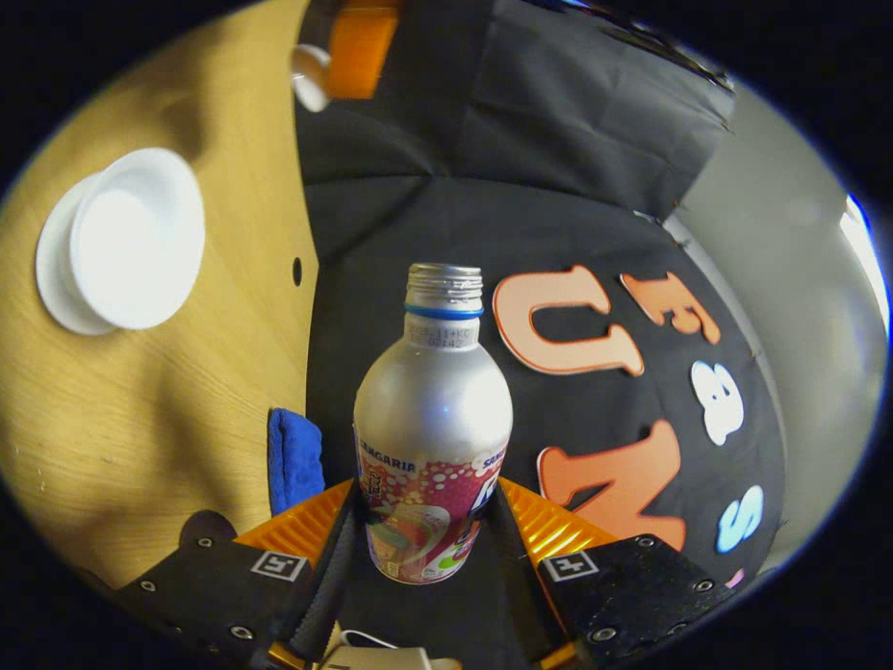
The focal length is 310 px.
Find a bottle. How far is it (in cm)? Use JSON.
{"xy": [431, 412], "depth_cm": 8.9}
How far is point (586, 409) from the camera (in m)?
0.49
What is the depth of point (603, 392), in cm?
50.5
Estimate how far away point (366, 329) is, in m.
0.54
